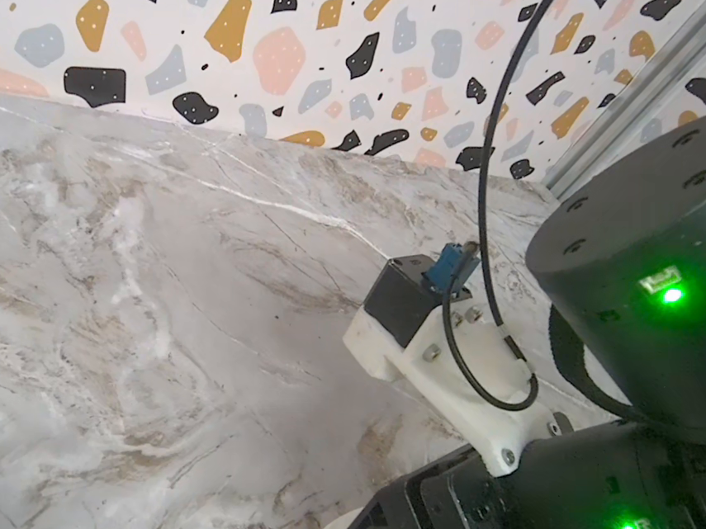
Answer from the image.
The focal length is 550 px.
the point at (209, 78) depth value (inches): 21.3
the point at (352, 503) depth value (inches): 13.0
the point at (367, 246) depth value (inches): 21.2
